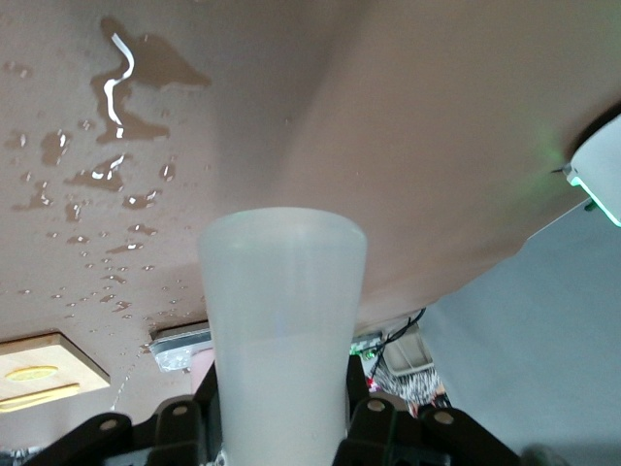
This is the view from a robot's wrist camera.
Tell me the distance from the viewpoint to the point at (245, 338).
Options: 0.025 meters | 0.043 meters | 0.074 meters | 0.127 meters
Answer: 0.127 meters
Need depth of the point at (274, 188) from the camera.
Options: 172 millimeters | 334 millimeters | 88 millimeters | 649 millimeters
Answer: 334 millimeters
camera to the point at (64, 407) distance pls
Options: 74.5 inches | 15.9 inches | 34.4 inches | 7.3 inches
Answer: 34.4 inches
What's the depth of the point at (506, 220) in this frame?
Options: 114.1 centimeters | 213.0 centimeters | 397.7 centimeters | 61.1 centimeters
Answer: 61.1 centimeters
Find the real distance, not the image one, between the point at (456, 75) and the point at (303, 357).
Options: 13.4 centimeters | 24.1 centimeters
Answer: 24.1 centimeters
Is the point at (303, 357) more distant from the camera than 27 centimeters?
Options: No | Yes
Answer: No
